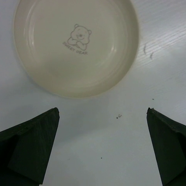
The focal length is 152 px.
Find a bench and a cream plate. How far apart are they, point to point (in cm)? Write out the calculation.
Bench: at (177, 77), depth ≈ 27.6 cm
Cream plate: at (76, 46), depth ≈ 25.9 cm
Gap in the image plane ≈ 18.8 cm
Depth gap = 27.6 - 25.9 = 1.7 cm
Straight-line distance = √(gap in the image plane² + depth gap²) = √(18.8² + 1.7²) = 18.9 cm
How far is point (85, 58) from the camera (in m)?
0.264
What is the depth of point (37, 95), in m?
0.278
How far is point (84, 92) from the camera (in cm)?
27.8
